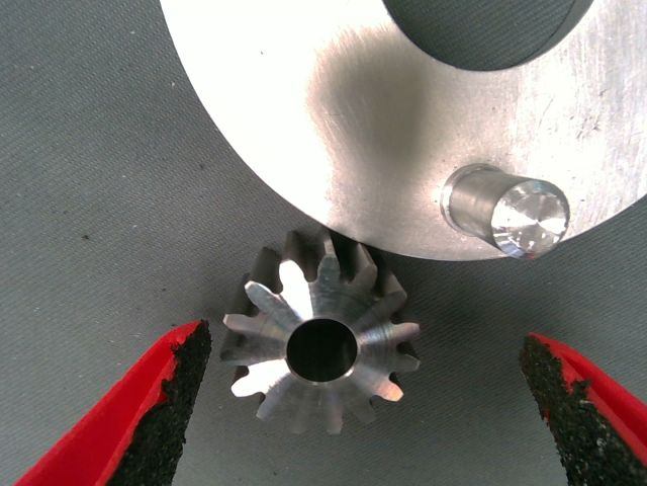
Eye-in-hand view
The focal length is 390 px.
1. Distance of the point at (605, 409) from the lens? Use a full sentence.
The camera sees the point at (605, 409) at a depth of 3 inches.
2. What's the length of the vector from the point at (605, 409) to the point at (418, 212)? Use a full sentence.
Measured in 3D, the distance from the point at (605, 409) to the point at (418, 212) is 2 inches.
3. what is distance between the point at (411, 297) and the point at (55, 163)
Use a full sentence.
The point at (411, 297) and the point at (55, 163) sit about 4 inches from each other.
